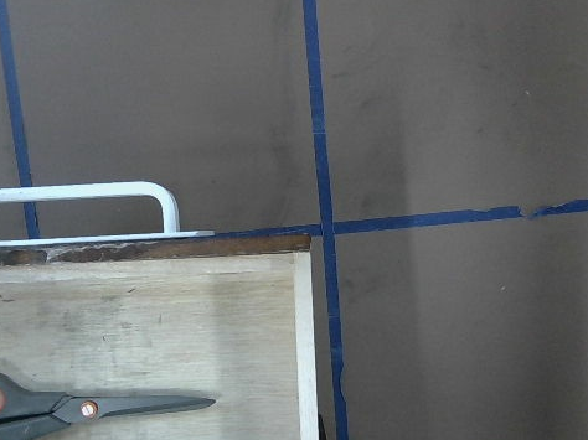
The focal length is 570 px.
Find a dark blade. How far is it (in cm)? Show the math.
Pixel: (80, 408)
Edge pixels: (57, 410), (206, 407)
Size in the image = √((206 − 57)² + (410 − 407)²) = 149 px
True size ≈ 9.7 cm
Distance = focal length × true size / size in the image = 570 × 9.7 / 149 = 37.1 cm
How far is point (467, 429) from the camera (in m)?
0.493
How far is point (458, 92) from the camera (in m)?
0.451
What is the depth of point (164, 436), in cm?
37.5
